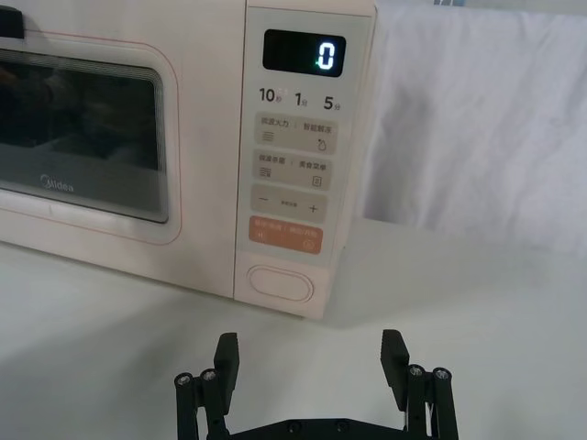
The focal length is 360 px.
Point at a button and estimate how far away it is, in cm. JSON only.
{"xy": [280, 283], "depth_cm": 30.5}
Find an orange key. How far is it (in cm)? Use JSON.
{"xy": [285, 235], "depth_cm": 28.5}
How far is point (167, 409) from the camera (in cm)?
23.8
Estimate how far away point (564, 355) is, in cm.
32.6
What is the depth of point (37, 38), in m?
0.269
